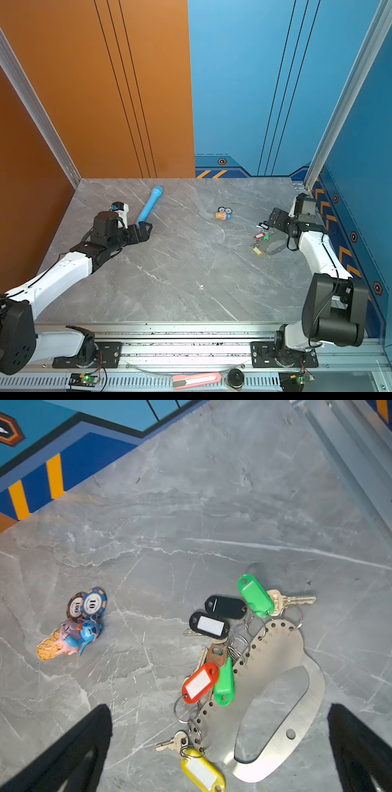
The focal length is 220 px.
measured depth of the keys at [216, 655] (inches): 9.3
